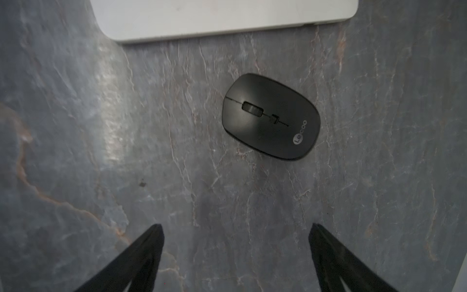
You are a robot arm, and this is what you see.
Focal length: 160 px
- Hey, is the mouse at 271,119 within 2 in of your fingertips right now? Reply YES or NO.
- NO.
